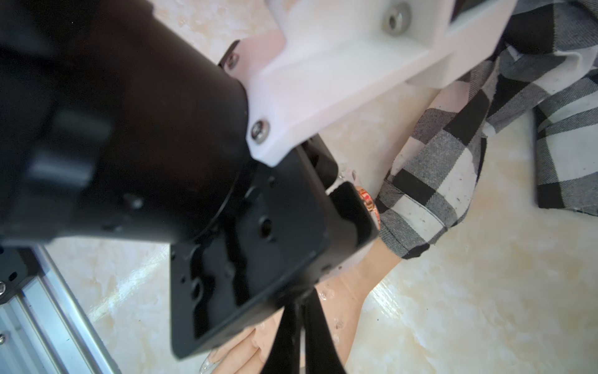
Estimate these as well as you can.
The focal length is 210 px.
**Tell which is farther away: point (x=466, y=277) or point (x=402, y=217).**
point (x=466, y=277)

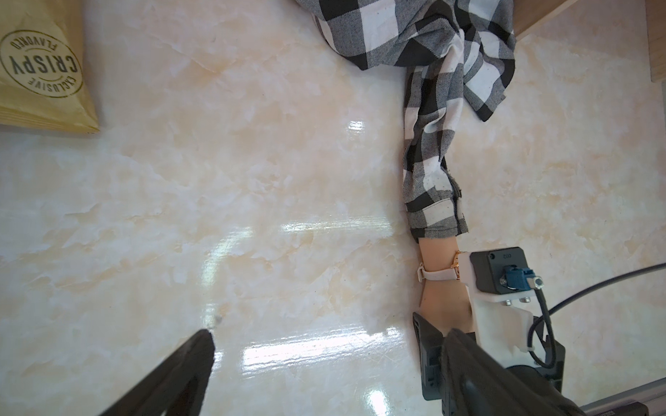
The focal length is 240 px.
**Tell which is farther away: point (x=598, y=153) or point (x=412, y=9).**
point (x=598, y=153)

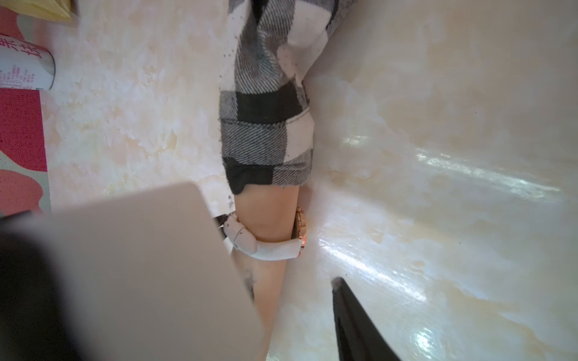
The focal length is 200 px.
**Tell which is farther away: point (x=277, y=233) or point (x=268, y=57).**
point (x=277, y=233)

